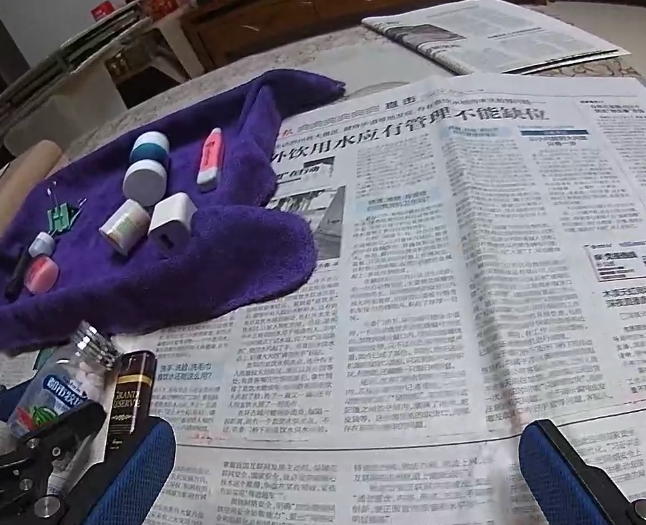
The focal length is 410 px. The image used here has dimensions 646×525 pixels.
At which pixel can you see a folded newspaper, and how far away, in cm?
[491,34], 35.5 cm

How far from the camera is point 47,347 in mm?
248

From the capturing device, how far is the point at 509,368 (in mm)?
139

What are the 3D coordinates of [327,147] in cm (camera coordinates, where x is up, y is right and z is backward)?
(8.3, 0.3, -28.2)

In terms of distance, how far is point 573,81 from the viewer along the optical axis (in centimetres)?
26.1

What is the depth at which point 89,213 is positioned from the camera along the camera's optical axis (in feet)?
1.151

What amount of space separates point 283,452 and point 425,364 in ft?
0.221

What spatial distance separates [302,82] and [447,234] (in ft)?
0.652

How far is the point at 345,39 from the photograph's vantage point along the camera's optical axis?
45.2 cm

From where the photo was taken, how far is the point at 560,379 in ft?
0.422

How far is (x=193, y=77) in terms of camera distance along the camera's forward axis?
194.4 cm

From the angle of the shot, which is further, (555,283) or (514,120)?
(514,120)

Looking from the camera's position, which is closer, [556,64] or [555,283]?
[555,283]

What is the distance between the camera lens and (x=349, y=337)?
6.89 inches

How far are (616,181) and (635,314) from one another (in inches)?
3.59

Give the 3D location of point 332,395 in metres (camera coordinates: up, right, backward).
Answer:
(-0.054, 0.004, -0.160)

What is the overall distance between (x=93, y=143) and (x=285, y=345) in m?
0.549

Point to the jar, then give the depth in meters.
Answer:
(67,383), 0.182 meters

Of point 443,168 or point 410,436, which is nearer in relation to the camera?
point 410,436
